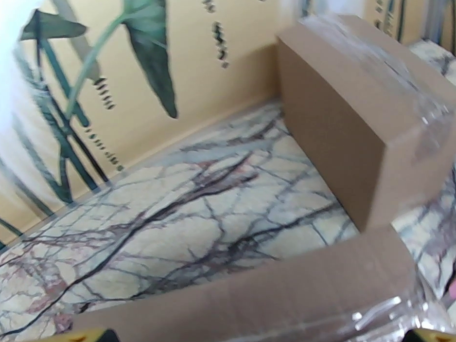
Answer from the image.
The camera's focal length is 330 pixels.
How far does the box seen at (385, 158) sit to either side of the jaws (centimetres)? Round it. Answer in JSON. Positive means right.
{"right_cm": 12}
